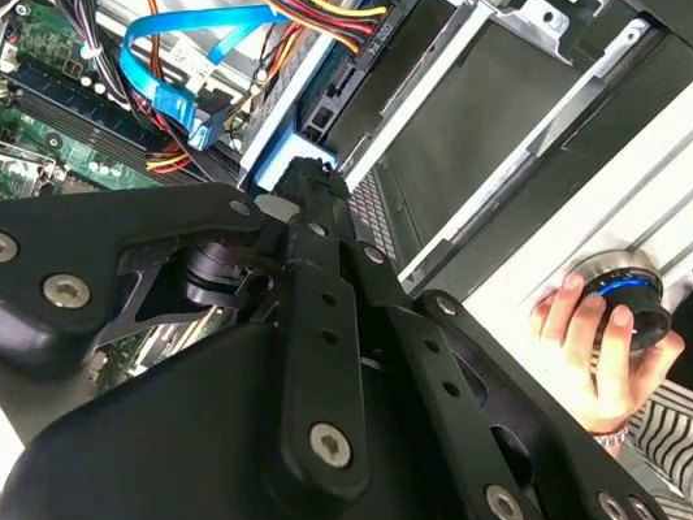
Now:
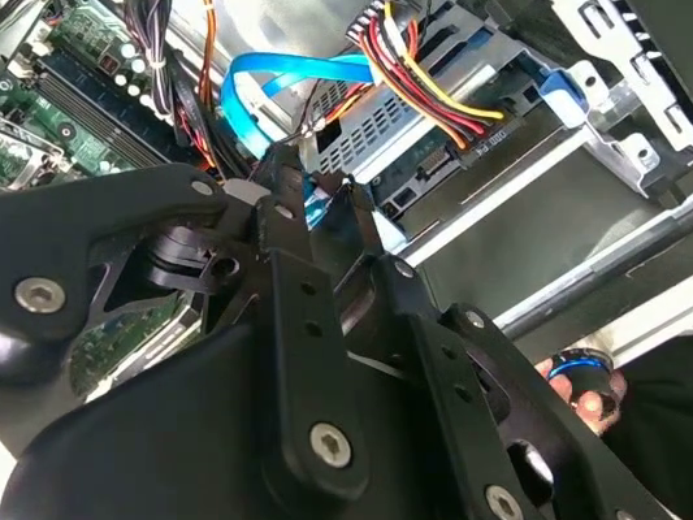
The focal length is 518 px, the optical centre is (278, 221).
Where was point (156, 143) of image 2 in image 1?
[131, 134]
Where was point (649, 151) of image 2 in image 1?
[554, 13]
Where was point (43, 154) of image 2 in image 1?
[38, 166]
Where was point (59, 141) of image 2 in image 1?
[50, 152]
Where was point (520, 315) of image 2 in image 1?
[471, 215]
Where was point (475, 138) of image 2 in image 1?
[365, 39]
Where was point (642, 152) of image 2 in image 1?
[547, 16]
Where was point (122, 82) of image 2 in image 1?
[88, 83]
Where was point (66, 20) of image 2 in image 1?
[28, 36]
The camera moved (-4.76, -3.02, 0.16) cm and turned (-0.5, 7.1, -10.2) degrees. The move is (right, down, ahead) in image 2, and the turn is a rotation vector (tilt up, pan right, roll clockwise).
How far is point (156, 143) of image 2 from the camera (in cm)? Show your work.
Match in image 1: (131, 134)
Lens distortion: small
Without the rotation = (131, 134) rotated by (0.5, -7.1, 10.2) degrees = (78, 94)
Shift in x = 78 − 156 = -78 px
Pixels from centre = 78 − 278 = -200 px
Depth = (focal length × move right − pixels from centre × move ahead) / shift = (518 × (-4.76) − (-200) × 0.16) / (-78) = (-2465.68 − (-32)) / (-78) = -2433.68 / (-78) = 31.2 cm
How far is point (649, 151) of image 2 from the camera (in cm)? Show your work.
Match in image 1: (554, 13)
Lens distortion: small
Without the rotation = (554, 13) rotated by (0.5, -7.1, 10.2) degrees = (508, 64)
Shift in x = 508 − 649 = -141 px
Pixels from centre = 508 − 278 = 230 px
Depth = (focal length × move right − pixels from centre × move ahead) / shift = (518 × (-4.76) − 230 × 0.16) / (-141) = (-2465.68 − 36.8) / (-141) = -2502.48 / (-141) = 17.7 cm
